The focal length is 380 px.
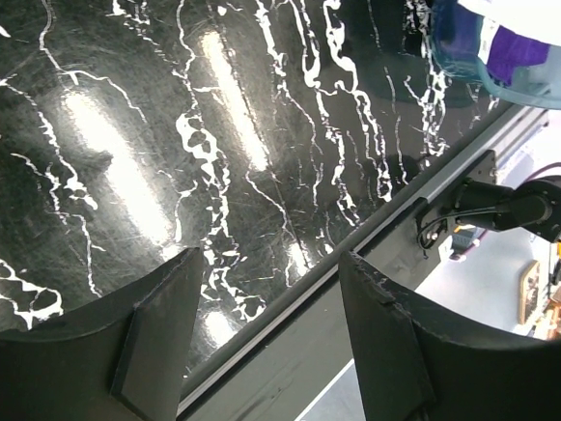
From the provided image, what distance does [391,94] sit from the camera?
1.369 ft

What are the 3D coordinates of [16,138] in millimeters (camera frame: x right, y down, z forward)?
(-158, -43, 221)

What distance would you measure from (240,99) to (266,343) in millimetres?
242

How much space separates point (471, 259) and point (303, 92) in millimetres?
459

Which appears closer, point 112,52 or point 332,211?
point 112,52

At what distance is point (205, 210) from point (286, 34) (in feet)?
0.540

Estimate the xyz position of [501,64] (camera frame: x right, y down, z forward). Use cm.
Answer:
(30.7, -20.3, 52.1)

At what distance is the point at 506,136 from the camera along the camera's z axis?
0.612m

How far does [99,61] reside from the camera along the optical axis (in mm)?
238

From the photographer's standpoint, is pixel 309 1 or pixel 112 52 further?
pixel 309 1

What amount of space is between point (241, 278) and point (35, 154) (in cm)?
19.4

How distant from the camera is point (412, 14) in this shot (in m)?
0.409

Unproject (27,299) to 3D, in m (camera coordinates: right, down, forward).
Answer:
(-0.167, 0.059, 0.243)

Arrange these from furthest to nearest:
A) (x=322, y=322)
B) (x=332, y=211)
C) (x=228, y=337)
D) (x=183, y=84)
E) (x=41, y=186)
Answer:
(x=322, y=322), (x=332, y=211), (x=228, y=337), (x=183, y=84), (x=41, y=186)

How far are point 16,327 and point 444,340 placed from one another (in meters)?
0.277

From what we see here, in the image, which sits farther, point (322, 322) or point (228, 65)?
point (322, 322)

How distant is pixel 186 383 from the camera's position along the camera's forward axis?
0.339 meters

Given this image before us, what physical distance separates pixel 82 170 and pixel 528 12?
0.390 metres

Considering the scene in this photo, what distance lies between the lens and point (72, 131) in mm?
238

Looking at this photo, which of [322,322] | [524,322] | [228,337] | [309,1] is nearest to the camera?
[309,1]

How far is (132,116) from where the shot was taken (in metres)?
0.258

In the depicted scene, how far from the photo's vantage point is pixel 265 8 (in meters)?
0.300

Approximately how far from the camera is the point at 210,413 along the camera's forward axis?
0.359m
